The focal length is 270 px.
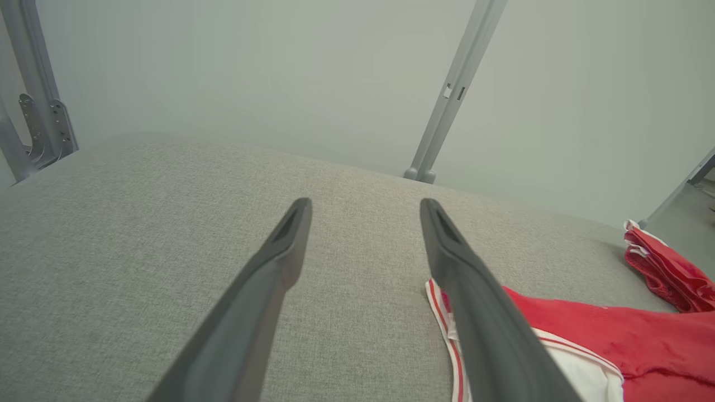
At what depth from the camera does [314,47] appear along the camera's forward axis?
61.5 cm

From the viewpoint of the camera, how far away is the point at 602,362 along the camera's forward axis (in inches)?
8.97

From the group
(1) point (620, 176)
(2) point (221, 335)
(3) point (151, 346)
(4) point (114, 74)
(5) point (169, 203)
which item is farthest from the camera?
(1) point (620, 176)

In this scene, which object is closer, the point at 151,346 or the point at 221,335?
the point at 221,335

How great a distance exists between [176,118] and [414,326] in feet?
2.431

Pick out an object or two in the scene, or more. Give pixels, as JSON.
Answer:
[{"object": "garment", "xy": [603, 340]}]

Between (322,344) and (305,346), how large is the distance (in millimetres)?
13

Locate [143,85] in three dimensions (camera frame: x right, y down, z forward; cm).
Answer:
(-50.9, -25.4, 62.4)

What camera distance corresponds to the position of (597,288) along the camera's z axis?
1.160ft

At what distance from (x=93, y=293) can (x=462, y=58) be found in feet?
2.469

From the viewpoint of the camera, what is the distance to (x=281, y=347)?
20.4 centimetres

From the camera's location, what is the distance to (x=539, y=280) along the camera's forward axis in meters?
0.337

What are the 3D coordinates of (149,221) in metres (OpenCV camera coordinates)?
(-0.206, 0.029, 0.263)

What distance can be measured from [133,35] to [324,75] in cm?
41.9

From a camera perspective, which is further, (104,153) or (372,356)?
(104,153)

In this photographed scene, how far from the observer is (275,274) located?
0.077 m

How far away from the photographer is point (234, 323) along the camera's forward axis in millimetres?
62

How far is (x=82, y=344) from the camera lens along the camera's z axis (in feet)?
0.562
